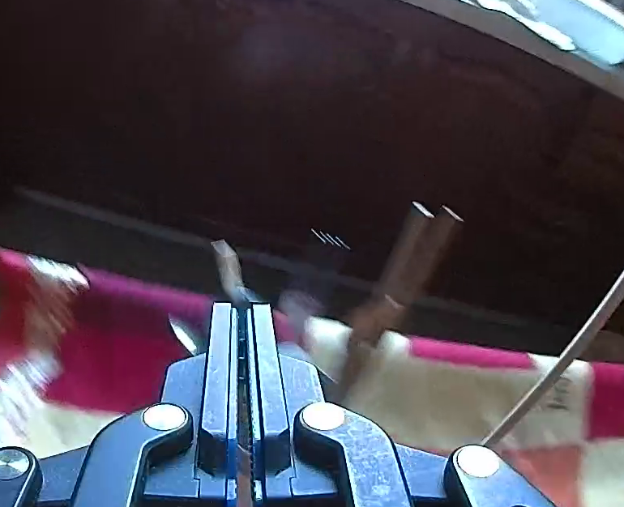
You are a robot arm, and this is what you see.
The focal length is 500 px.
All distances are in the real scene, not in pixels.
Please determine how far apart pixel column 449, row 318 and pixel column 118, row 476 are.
~136.7 cm

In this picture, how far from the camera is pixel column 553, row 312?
~135.3 cm

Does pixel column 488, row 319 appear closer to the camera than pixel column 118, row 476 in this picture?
no

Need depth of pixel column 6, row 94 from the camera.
~90.6 cm

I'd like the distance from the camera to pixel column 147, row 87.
~95.7 cm

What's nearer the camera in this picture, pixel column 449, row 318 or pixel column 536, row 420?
pixel column 536, row 420

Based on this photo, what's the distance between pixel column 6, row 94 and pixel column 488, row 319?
~139.4 cm

